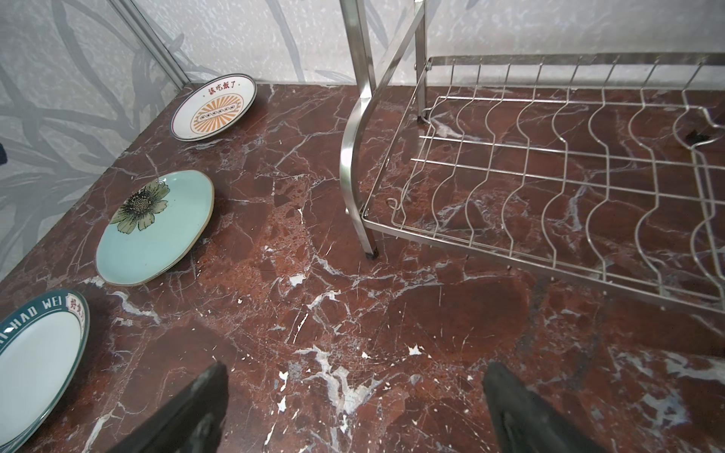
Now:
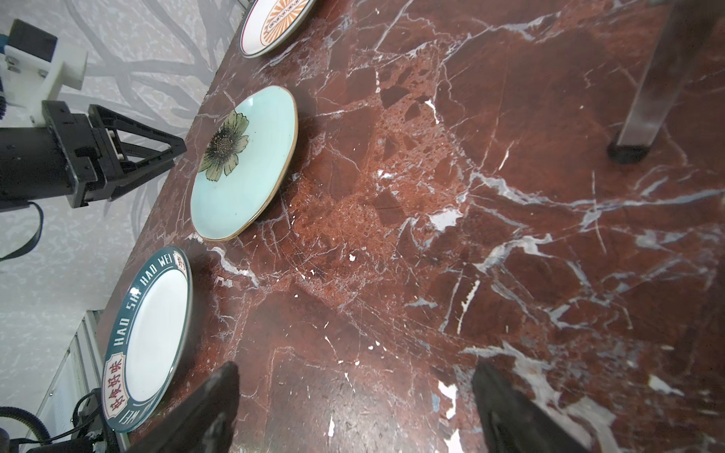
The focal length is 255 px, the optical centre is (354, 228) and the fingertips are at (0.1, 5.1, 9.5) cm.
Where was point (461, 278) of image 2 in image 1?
[300, 312]
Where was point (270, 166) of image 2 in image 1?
[185, 230]
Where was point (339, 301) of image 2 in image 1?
[226, 330]
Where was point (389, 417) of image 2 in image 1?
[248, 399]
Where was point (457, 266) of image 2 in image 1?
[299, 306]
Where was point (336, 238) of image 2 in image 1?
[230, 288]
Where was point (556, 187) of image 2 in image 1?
[346, 267]
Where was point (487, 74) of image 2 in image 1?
[329, 203]
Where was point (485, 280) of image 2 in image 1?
[310, 313]
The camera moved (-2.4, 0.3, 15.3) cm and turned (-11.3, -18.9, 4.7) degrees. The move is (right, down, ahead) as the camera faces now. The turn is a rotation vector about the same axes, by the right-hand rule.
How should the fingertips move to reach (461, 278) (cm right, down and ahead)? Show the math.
Match in image 1: (300, 312)
Lens distortion: small
Without the rotation = (300, 312) rotated by (11.3, 18.9, -4.7) degrees = (390, 259)
Disparity in x = 390 − 461 = -71 px
Pixels from centre = 390 − 354 = 36 px
Depth = (focal length × move right − pixels from centre × move ahead) ÷ disparity = (255 × (-2.4) − 36 × 15.3) ÷ (-71) = (-612 − 550.8) ÷ (-71) = -1162.8 ÷ (-71) = 16.4 cm
Right of the camera ≈ 6.9 cm
Down from the camera ≈ 3.0 cm
From the fingertips = (right, down, depth) − fingertips = (6.9, 3.0, 16.4) − (0.1, 5.1, 9.5) = (6.8, -2.1, 6.9) cm
Between the fingers? no
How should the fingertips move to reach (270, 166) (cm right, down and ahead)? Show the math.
Match in image 1: (185, 230)
Lens distortion: small, but non-square pixels can throw off triangulation
Estimated depth ≈ 29.7 cm
Right of the camera ≈ -9.7 cm
Down from the camera ≈ -6.7 cm
From the fingertips = (right, down, depth) − fingertips = (-9.7, -6.7, 29.7) − (0.1, 5.1, 9.5) = (-9.8, -11.8, 20.2) cm
Between the fingers? no
